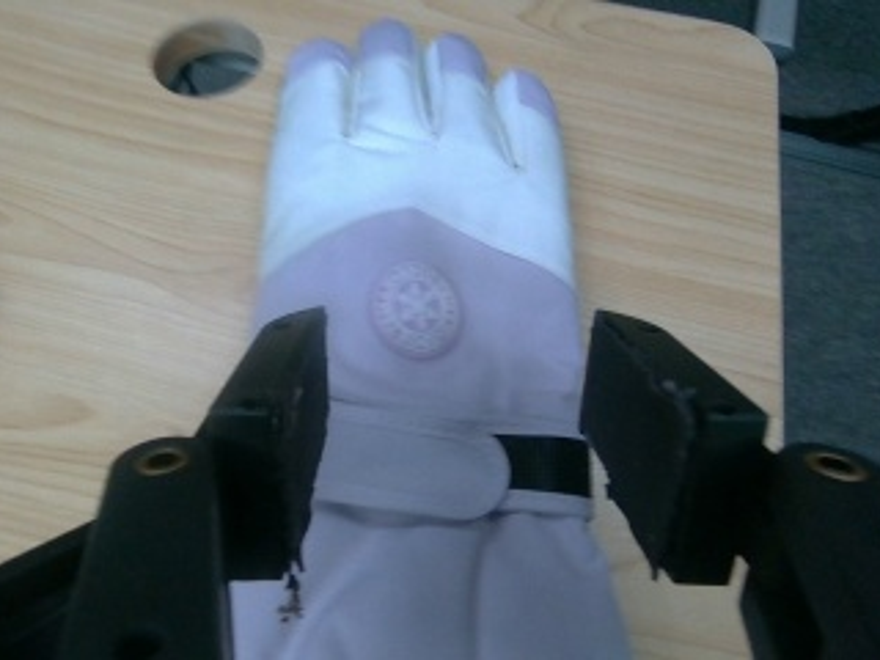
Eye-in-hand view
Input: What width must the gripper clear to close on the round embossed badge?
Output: Approx. 2.8 centimeters
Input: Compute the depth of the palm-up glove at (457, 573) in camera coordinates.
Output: Approx. 14.9 centimeters
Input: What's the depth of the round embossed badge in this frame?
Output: Approx. 17.4 centimeters
